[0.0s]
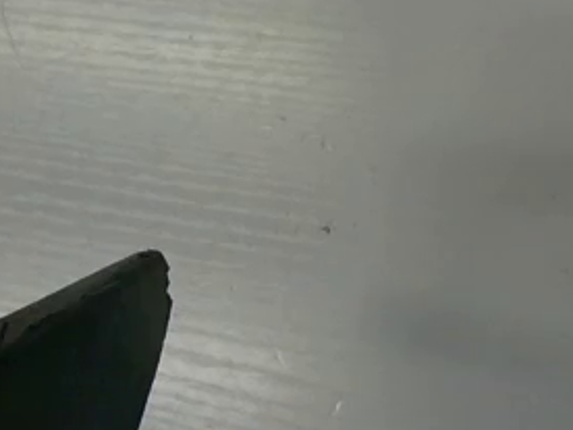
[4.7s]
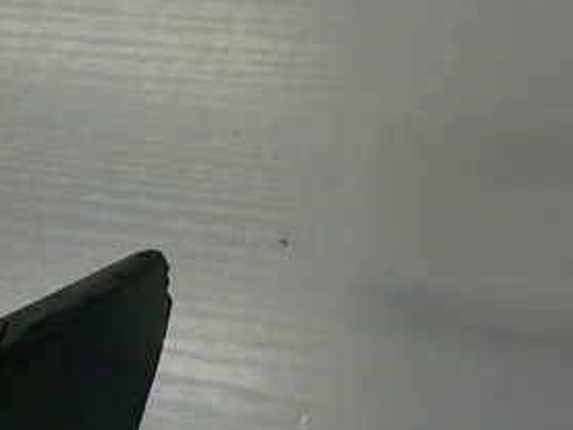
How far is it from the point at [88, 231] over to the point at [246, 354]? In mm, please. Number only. 58
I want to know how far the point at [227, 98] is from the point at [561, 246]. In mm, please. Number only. 101
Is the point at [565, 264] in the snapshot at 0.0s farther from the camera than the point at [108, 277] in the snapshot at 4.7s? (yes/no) yes
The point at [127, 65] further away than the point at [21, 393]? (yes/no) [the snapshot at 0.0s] yes
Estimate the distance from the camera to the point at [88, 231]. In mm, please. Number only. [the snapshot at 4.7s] 247
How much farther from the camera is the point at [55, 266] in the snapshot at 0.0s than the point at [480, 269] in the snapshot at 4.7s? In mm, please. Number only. 37
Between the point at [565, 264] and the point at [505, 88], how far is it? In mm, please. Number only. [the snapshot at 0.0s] 51
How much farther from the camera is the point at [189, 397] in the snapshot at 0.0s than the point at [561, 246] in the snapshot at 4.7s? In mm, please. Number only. 34
